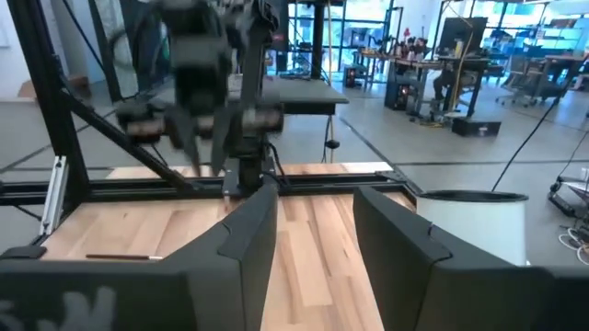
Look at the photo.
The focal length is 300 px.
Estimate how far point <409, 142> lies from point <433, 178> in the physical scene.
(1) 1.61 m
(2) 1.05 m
2
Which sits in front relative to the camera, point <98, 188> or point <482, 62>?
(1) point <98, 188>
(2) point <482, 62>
1
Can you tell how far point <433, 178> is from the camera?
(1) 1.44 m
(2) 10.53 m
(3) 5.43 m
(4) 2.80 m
4
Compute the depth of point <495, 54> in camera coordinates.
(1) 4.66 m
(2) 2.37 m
1
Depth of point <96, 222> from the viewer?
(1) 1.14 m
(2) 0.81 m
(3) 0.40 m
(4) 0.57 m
4
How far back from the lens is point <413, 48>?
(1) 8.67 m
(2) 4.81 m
2
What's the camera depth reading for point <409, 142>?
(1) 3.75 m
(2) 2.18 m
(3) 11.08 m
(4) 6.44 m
1
